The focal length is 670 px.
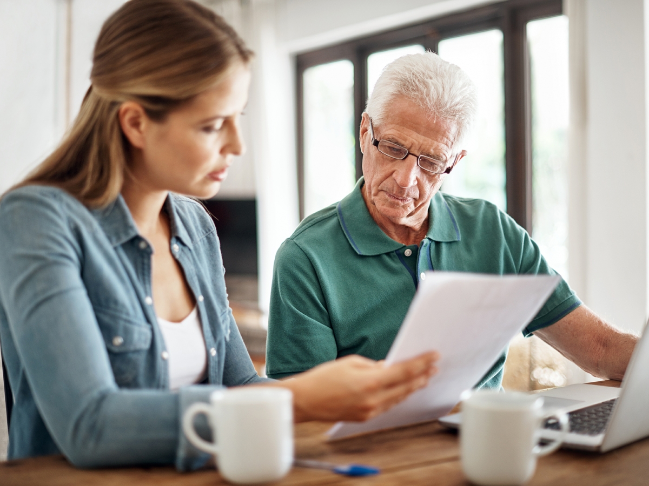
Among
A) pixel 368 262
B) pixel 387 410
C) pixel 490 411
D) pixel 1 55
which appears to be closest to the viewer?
pixel 490 411

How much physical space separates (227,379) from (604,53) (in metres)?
2.66

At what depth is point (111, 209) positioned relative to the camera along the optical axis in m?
1.00

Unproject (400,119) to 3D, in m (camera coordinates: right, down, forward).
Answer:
(0.17, -0.28, 1.51)

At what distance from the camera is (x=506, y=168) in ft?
12.3

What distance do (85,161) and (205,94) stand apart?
0.73ft

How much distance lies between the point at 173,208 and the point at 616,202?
2.52m

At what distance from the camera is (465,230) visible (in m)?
1.61

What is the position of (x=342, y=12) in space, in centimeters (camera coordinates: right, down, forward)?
(12, -151, 436)

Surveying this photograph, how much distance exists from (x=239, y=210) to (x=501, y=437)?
13.3 feet

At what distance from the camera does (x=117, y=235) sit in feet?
3.25

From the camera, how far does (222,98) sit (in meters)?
0.95

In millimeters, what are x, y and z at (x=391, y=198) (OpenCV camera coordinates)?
(154, -102, 1520)

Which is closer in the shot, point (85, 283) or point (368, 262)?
point (85, 283)

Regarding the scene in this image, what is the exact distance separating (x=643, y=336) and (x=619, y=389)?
0.48 meters

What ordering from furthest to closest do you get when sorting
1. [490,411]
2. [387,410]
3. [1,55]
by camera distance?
[1,55]
[387,410]
[490,411]

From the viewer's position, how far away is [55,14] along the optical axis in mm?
4309

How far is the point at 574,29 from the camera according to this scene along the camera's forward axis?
3.17 metres

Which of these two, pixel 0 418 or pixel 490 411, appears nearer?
pixel 490 411

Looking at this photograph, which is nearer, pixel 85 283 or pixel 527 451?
pixel 527 451

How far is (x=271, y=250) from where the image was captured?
4695 mm

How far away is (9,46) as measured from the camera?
3.95 meters

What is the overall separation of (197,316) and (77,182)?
299mm
